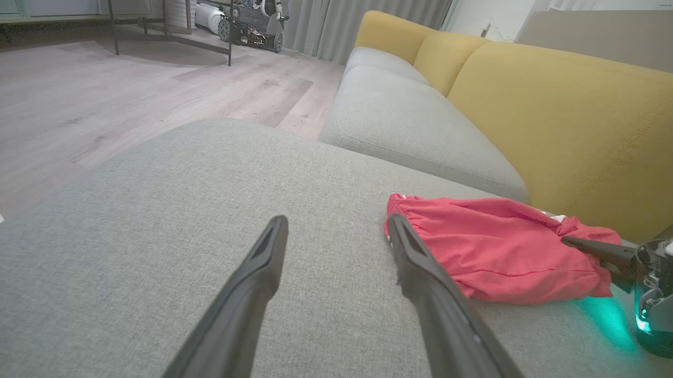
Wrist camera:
What's the range from the camera to the point at 201,56, in centimetres? Tell me briefly. Answer: 197.4 cm.
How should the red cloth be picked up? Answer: Pinch a loose fold gently and lift it slowly so it doesn't snag.
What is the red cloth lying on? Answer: The grey sofa seat.
Which lies at a shorter distance from the camera: the yellow backrest near 552,120 or the point at 285,77? Tell me briefly. Answer: The closer one is the yellow backrest near 552,120.
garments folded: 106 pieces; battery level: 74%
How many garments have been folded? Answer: 106 pieces have been folded.
Tell me the distance between the camera and the garment near 499,252. Report lengths in centimetres. Tell me briefly. Answer: Looks like 24.4 cm.
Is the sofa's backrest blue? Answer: No, it's yellow.
